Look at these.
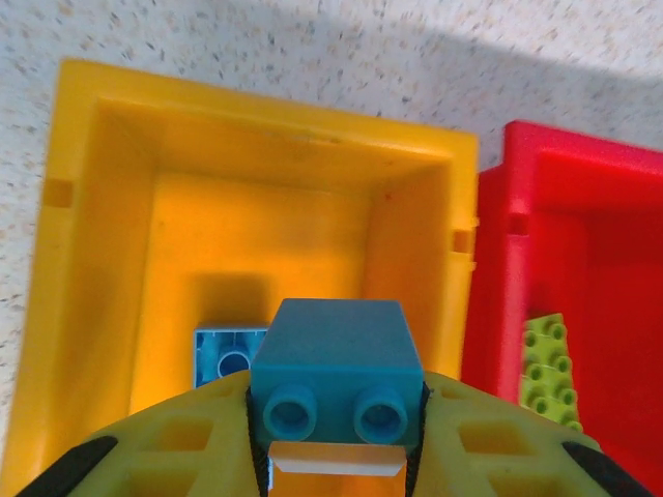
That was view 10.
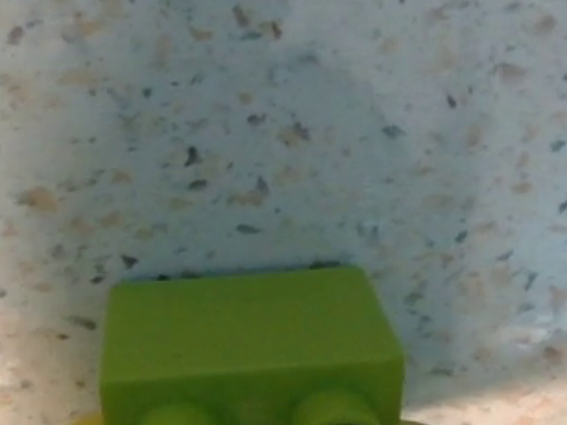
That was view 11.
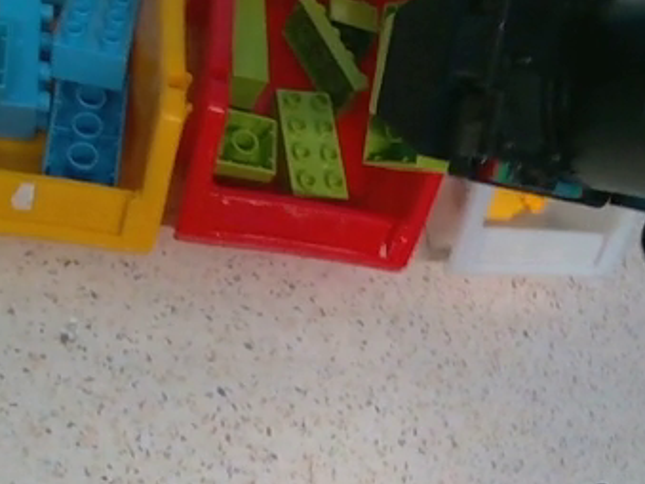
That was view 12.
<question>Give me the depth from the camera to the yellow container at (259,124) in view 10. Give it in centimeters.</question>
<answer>11.1 cm</answer>
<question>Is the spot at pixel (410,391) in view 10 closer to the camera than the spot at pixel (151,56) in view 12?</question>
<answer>yes</answer>
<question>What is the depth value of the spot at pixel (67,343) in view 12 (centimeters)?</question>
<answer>33.2 cm</answer>
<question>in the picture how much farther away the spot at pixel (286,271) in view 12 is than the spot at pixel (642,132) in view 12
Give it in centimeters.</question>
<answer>21.1 cm</answer>
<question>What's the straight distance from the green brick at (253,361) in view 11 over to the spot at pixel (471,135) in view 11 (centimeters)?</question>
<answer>3.8 cm</answer>
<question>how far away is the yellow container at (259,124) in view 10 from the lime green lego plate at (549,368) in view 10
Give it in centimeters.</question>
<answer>17.7 cm</answer>
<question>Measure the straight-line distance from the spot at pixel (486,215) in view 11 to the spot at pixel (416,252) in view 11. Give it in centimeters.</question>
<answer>1.0 cm</answer>
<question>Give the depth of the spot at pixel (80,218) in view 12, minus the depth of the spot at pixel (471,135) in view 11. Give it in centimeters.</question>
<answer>23.0 cm</answer>
